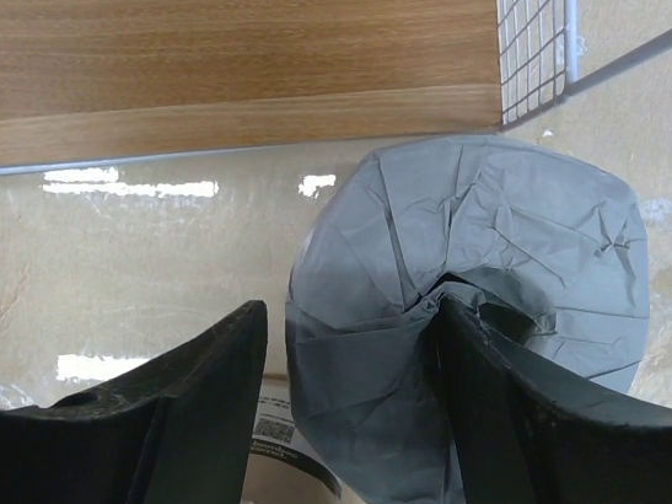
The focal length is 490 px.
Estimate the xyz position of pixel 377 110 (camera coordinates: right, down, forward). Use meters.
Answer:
(0.019, -0.064, 0.218)

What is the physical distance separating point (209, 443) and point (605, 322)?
0.100m

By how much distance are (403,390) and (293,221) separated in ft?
0.427

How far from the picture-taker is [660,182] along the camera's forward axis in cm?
23.0

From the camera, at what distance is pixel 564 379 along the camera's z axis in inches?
3.28

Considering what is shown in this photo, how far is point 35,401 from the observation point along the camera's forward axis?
0.814 feet

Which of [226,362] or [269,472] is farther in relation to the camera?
[269,472]

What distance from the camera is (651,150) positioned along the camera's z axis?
0.750 feet

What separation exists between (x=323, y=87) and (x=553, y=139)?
11.3 cm

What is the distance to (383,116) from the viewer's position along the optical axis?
0.716ft

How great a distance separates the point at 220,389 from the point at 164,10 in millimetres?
184

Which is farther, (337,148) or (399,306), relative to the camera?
(337,148)

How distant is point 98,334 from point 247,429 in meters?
0.155

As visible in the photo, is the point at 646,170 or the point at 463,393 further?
the point at 646,170

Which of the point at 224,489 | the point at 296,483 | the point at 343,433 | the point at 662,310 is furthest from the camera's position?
the point at 662,310

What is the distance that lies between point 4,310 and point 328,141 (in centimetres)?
18.0

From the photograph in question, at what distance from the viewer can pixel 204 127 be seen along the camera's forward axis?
0.220 m

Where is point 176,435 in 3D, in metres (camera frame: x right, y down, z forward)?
(-0.025, 0.028, 0.076)

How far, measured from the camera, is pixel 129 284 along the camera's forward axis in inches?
9.46

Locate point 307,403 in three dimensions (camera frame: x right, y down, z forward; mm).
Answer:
(-7, 40, 128)

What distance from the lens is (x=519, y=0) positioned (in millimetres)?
210

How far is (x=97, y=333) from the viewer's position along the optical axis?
24.4 cm

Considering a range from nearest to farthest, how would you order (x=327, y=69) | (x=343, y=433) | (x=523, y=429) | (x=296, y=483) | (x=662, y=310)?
(x=523, y=429), (x=343, y=433), (x=296, y=483), (x=327, y=69), (x=662, y=310)
